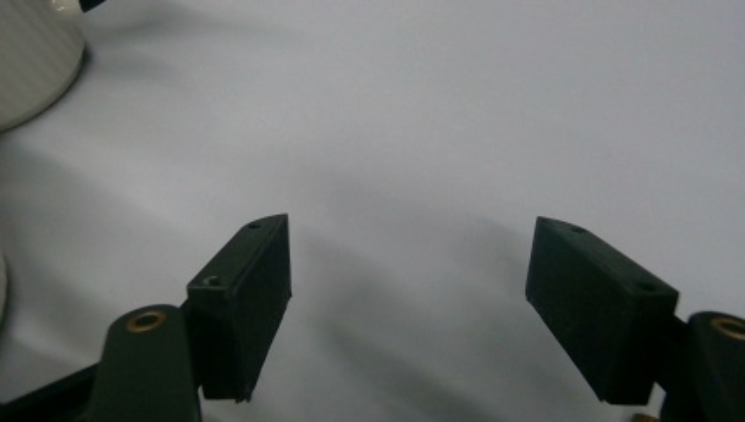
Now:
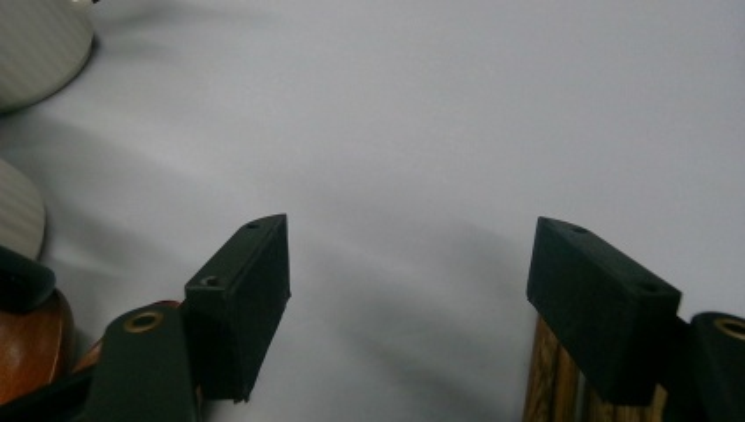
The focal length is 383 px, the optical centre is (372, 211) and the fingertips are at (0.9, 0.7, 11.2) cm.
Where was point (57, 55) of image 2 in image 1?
[38, 73]
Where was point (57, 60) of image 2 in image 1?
[38, 79]
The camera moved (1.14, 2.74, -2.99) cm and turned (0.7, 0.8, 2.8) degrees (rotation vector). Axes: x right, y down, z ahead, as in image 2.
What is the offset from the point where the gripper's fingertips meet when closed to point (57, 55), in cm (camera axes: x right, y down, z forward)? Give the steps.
In image 1: (38, 73)
Lens distortion: small
Corrected for the turn = (38, 73) rotated by (-0.7, -0.8, -2.8) degrees = (24, 93)
Disparity in y = 93 - 55 = 38 px
Pixels from centre = 93 - 211 = -118 px
Depth = (focal length * move down - pixels from centre * move ahead) / disparity = (383 * 2.74 - (-118) * (-2.99)) / 38 = (1049.42 - 352.82) / 38 = 696.6 / 38 = 18.3 cm
Right of the camera ~ -15.2 cm
Down from the camera ~ -7.5 cm
Offset = (right, down, depth) - fingertips = (-15.2, -7.5, 18.3) - (0.9, 0.7, 11.2) = (-16.1, -8.2, 7.1) cm
Between the fingers? no
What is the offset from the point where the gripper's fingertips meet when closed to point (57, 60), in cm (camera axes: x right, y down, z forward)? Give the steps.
In image 1: (38, 79)
Lens distortion: small
Corrected for the turn = (38, 79) rotated by (-0.7, -0.8, -2.8) degrees = (24, 99)
Disparity in y = 99 - 60 = 39 px
Pixels from centre = 99 - 211 = -112 px
Depth = (focal length * move down - pixels from centre * move ahead) / disparity = (383 * 2.74 - (-112) * (-2.99)) / 39 = (1049.42 - 334.88) / 39 = 714.54 / 39 = 18.3 cm
Right of the camera ~ -15.2 cm
Down from the camera ~ -7.3 cm
Offset = (right, down, depth) - fingertips = (-15.2, -7.3, 18.3) - (0.9, 0.7, 11.2) = (-16.1, -8.0, 7.1) cm
Between the fingers? no
